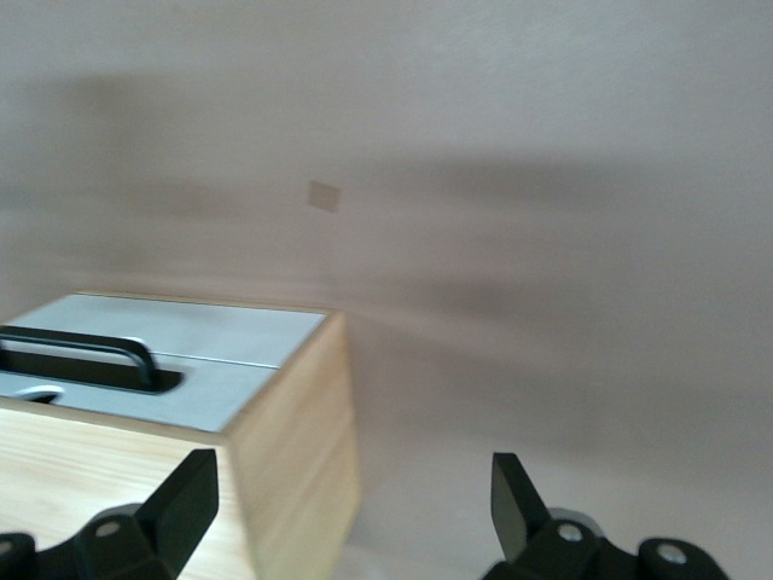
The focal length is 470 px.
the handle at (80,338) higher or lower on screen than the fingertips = Higher
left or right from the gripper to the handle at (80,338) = Left
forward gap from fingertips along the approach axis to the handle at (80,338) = 20.3 centimetres
